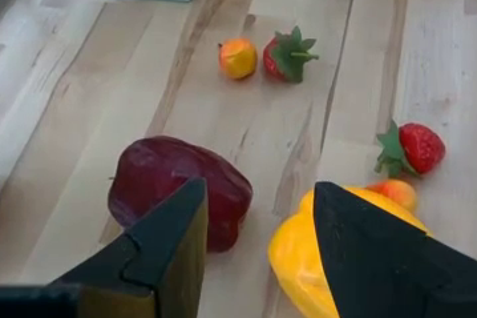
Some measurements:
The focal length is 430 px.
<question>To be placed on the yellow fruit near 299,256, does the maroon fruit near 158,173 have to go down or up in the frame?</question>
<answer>down</answer>
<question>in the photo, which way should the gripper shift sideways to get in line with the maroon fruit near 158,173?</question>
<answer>left</answer>
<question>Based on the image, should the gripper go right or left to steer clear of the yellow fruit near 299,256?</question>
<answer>left</answer>
